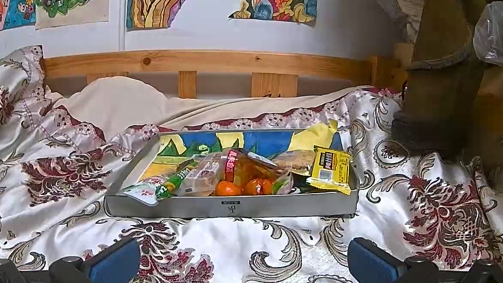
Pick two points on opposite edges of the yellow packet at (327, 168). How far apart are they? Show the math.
Actual size ≈ 5.1 cm
Edge pixels: (311, 165), (349, 173)
Size in pixels = sqrt((349 - 311)^2 + (173 - 165)^2) = 39 px
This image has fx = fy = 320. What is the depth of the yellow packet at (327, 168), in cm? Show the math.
Distance = focal length * actual size / size in pixels = 320 * 5.1 / 39 = 41.8 cm
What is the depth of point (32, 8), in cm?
72.7
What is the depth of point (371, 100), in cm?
57.4
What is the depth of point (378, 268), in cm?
10.4
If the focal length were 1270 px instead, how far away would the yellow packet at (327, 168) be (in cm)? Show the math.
Distance = focal length * actual size / size in pixels = 1270 * 5.1 / 39 = 166.1 cm
